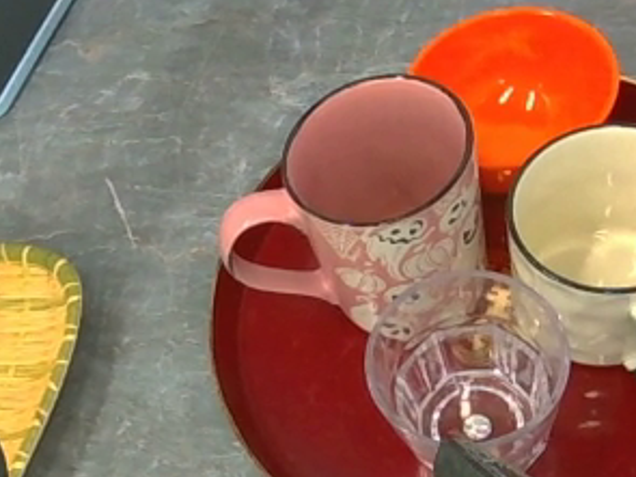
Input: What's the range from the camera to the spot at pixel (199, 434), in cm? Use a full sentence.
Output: Measured from the camera, the spot at pixel (199, 434) is 46.9cm away.
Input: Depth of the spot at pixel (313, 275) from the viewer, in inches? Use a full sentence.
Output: The distance between the lens and the spot at pixel (313, 275) is 18.1in.
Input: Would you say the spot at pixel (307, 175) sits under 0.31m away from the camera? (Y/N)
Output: N
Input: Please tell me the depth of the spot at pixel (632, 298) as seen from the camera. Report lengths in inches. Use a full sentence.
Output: Along the camera's viewing axis, the spot at pixel (632, 298) is 14.4in out.
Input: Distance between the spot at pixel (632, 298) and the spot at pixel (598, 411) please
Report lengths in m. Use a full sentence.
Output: The distance from the spot at pixel (632, 298) to the spot at pixel (598, 411) is 0.082m.
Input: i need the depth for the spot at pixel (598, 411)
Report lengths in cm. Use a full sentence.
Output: Measured from the camera, the spot at pixel (598, 411) is 42.4cm away.
